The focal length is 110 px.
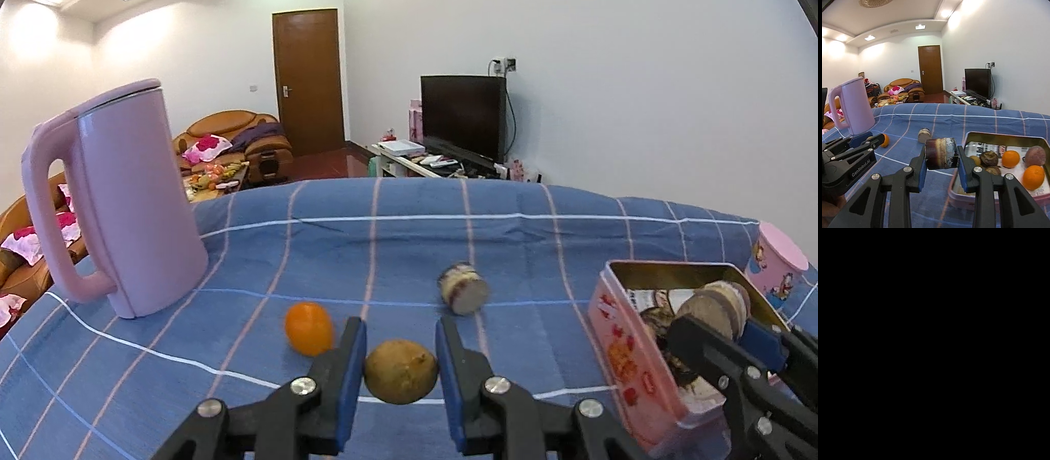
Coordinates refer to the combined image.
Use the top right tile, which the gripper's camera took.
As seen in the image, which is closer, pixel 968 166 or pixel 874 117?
pixel 968 166

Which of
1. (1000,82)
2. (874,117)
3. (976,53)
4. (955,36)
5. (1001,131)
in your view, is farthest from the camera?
(955,36)

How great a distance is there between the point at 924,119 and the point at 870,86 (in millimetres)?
3967

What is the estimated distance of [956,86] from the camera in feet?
9.975

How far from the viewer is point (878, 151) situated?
9.82 inches

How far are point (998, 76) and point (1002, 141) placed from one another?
143.5 centimetres

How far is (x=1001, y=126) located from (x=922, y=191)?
0.249m

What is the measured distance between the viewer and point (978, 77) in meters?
1.563

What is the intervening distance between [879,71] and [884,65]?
31.9 centimetres

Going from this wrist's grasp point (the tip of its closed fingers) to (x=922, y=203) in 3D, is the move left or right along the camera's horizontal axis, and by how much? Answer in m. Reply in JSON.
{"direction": "left", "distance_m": 0.032}

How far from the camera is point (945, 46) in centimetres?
344.3

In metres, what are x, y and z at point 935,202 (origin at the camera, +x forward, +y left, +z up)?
(0.125, 0.003, -0.137)

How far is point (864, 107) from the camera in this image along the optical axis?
36.6 centimetres

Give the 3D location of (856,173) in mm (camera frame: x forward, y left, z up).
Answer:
(76, 84, -59)

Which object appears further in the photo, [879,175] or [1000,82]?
[1000,82]

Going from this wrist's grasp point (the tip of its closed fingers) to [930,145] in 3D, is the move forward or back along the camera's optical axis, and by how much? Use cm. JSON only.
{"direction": "back", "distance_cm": 2.6}

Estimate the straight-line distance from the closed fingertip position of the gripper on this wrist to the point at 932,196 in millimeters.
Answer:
90

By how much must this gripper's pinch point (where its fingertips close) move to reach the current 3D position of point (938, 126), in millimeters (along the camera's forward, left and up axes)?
(187, 2, 10)

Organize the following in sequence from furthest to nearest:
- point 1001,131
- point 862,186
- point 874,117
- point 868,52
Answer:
point 868,52
point 874,117
point 1001,131
point 862,186

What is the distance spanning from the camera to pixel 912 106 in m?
0.387

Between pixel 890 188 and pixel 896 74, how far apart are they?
444.3cm

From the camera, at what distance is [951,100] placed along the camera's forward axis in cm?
252.1

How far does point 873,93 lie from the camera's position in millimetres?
3410

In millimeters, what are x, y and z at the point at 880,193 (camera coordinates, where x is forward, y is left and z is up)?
(53, 40, -54)

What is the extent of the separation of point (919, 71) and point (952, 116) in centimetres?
417.5

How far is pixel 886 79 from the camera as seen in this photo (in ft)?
12.706

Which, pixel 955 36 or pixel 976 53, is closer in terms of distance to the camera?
pixel 976 53
